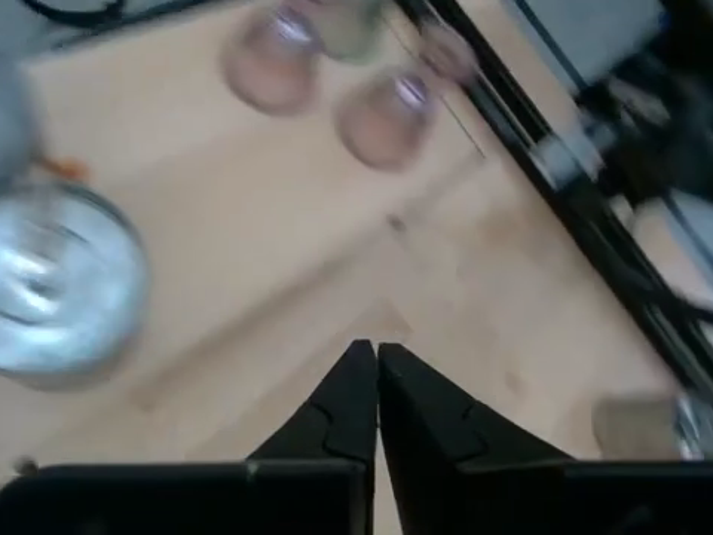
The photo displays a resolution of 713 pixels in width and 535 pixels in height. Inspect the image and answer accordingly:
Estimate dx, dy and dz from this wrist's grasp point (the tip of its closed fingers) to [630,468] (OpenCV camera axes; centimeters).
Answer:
(1.7, -0.5, -7.3)

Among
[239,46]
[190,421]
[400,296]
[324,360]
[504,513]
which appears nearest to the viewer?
[504,513]

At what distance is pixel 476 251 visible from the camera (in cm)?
57.3

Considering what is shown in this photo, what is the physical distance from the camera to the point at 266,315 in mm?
442

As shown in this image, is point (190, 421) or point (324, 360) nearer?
point (190, 421)

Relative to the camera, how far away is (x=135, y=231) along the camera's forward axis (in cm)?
26.8

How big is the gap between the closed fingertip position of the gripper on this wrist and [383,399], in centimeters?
2.0

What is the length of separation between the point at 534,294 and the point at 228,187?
422mm

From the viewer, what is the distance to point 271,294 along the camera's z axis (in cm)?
29.4

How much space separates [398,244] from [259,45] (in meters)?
0.270

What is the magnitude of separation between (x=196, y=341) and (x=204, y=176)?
0.103m

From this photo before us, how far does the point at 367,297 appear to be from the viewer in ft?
1.619

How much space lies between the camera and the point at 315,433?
2.55 inches

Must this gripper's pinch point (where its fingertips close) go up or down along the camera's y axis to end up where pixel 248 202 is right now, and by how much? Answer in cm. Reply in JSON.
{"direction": "up", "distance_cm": 6.1}

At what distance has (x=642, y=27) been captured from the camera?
0.797 metres

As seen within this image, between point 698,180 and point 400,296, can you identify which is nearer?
point 698,180

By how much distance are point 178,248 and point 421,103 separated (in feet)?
0.605

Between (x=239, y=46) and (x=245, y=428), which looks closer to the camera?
(x=239, y=46)

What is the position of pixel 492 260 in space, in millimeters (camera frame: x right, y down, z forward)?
(160, -8, 580)

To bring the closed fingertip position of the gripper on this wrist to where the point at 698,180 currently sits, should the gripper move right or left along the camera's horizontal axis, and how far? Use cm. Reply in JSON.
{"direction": "right", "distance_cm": 24.2}

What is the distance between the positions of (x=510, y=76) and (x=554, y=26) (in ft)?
0.598

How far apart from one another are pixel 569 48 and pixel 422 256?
45.9 centimetres

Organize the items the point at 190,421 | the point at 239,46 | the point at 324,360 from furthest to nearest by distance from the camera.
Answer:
the point at 324,360 → the point at 190,421 → the point at 239,46

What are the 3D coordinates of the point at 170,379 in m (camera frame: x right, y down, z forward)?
(-0.156, 0.093, 0.390)

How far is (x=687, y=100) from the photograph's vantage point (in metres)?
0.371

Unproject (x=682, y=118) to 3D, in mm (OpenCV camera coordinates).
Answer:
(241, -111, 369)

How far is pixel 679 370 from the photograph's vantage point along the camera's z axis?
0.656 m
